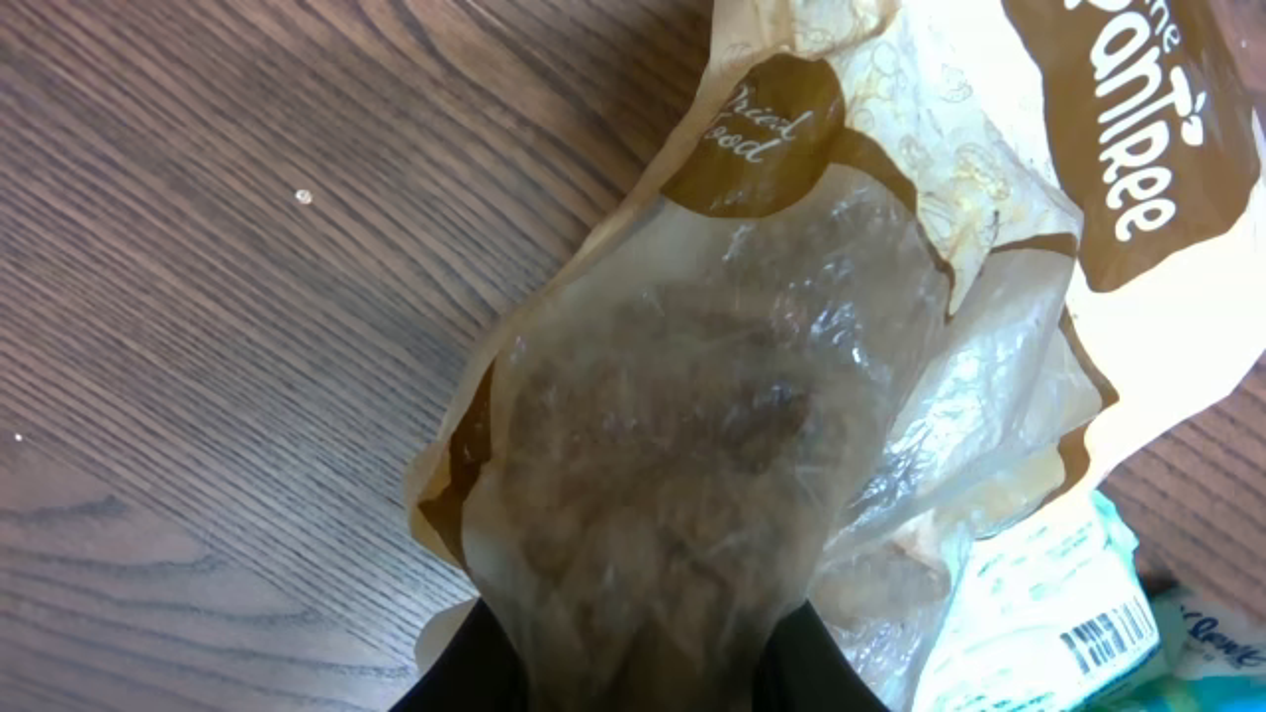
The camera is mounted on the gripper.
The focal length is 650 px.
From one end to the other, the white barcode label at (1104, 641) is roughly 2.3 cm.
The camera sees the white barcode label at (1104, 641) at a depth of 16.8 cm.
